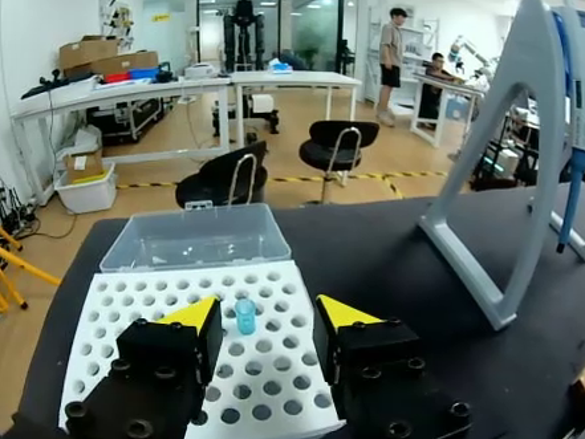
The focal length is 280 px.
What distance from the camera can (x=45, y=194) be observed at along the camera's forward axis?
59.83 inches

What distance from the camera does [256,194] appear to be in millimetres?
1506

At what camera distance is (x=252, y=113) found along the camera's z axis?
2862 millimetres

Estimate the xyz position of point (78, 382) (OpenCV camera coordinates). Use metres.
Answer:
(-0.095, 0.080, 0.086)

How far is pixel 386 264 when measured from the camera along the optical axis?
26.6cm

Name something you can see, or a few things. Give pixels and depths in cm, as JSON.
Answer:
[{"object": "tip box", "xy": [113, 320], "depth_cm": 12.3}]

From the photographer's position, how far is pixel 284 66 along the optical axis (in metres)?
1.635

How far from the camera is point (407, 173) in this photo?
7.372ft

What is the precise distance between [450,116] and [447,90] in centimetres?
215.8

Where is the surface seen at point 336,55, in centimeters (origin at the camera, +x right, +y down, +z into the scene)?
(99.8, -342.3, 516.8)

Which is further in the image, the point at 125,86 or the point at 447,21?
the point at 447,21

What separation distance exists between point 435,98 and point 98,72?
3.870 metres

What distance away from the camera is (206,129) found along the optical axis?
9.487ft

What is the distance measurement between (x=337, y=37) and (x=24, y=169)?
18.997 ft

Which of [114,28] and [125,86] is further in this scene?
[114,28]

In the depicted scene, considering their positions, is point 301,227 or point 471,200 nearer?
point 301,227

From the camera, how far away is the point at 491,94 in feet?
0.602

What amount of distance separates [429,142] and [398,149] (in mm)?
639
